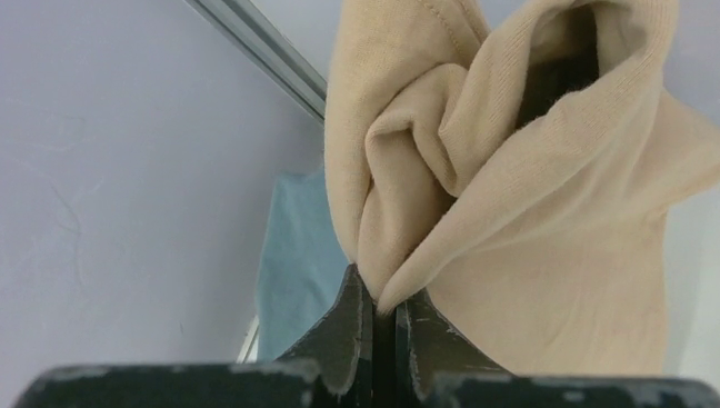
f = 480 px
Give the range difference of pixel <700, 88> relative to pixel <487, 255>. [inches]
About 5.5 in
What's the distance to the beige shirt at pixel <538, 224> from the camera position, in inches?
About 5.9 in
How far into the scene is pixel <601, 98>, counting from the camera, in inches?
About 4.1 in
